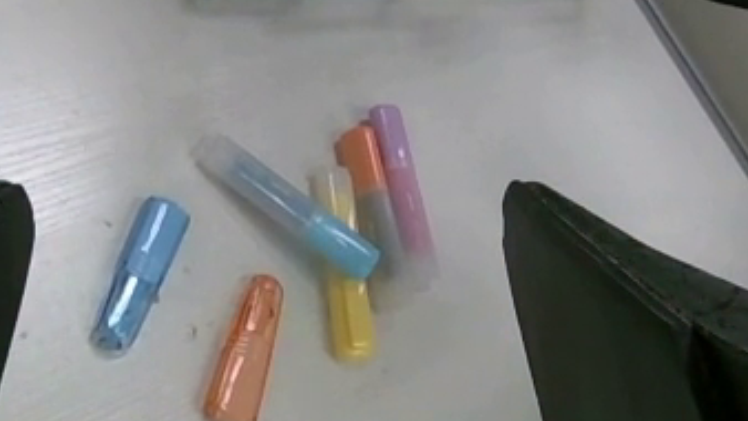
Is the translucent blue highlighter pen @ <220, 156>'s pixel column index in the image higher than the yellow highlighter pen @ <348, 300>'s?
A) yes
B) no
B
If you pan a magnifier downward starting at the photo's top edge, which of the lilac pen @ <417, 267> or the translucent blue highlighter pen @ <220, 156> does it pass over first?
A) the translucent blue highlighter pen
B) the lilac pen
A
If I put my fingers on the left side of the translucent blue highlighter pen @ <220, 156>, from the camera's view, are they between the translucent blue highlighter pen @ <220, 156> and the lilac pen @ <417, 267>?
A) yes
B) no
B
If the lilac pen @ <417, 267> were removed, would the number of items to the left of the gripper, from the camera's view, go down?
A) yes
B) no
B
